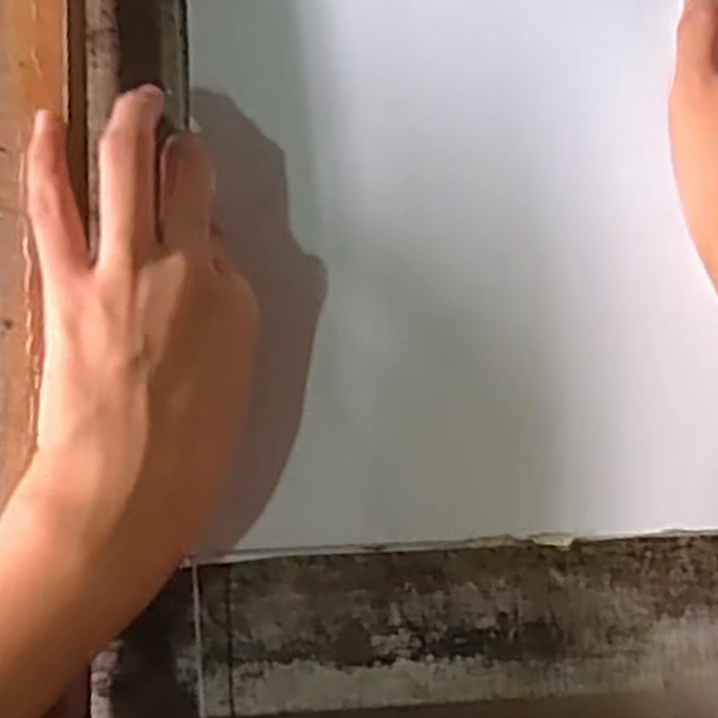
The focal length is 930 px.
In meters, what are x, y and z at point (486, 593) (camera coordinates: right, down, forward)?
(0.048, 0.089, 0.352)

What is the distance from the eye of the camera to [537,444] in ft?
1.137

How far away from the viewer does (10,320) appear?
0.977 ft

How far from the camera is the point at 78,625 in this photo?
25.7 centimetres

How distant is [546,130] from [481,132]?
24mm

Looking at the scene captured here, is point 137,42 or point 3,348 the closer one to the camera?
point 3,348

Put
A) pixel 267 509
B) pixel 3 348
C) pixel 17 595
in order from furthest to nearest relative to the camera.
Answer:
pixel 267 509 → pixel 3 348 → pixel 17 595

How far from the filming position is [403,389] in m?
0.346

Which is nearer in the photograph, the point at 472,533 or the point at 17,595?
the point at 17,595

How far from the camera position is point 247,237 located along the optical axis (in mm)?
351

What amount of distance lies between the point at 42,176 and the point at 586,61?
0.207m

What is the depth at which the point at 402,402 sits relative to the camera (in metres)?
0.346

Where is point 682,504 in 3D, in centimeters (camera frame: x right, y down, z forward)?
(12.0, 5.4, 34.6)

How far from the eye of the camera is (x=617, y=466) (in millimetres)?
346

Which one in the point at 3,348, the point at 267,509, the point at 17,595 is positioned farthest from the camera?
the point at 267,509

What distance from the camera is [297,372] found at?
1.135 feet

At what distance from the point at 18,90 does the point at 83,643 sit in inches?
7.00

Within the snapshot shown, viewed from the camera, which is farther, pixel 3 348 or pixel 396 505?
pixel 396 505

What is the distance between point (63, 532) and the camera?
255 mm

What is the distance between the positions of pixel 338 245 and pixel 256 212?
34mm

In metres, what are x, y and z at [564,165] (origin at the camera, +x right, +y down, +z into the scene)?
(0.078, -0.073, 0.355)

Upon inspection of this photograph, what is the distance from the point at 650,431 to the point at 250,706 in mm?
179

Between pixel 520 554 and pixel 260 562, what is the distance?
0.099 metres
